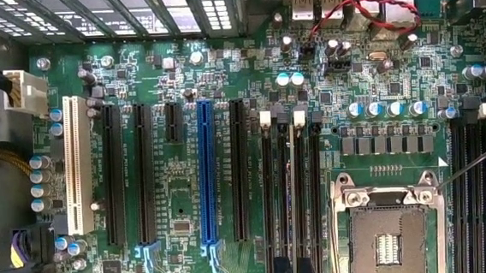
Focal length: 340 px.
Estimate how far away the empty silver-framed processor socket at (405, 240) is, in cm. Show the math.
Actual size ≈ 6.4 cm
Edges: (351, 242), (447, 240)
Size in the image = √((447 − 351)² + (242 − 240)²) = 96 px
Distance = focal length × actual size / size in the image = 340 × 6.4 / 96 = 22.7 cm
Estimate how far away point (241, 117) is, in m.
0.210
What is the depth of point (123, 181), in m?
0.219
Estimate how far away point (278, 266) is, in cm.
14.4
